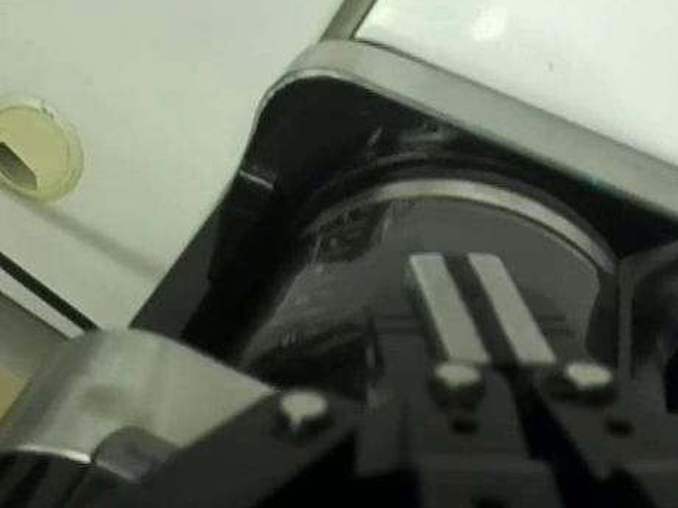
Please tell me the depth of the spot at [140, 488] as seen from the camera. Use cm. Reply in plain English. Measured from the camera, the spot at [140, 488] is 10.7 centimetres away.
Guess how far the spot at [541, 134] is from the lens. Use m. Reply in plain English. Along the camera's viewing axis, the spot at [541, 134] is 0.427 metres out.
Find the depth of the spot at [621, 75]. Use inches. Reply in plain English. The range from the camera to the spot at [621, 75] is 17.4 inches.
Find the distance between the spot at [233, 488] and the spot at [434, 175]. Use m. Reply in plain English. The distance separating the spot at [233, 488] and the spot at [434, 175] is roughly 0.314 metres.
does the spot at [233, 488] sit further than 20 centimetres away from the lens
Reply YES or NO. NO
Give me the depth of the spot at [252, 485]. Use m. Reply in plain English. In this image, the depth of the spot at [252, 485] is roughly 0.108 metres.
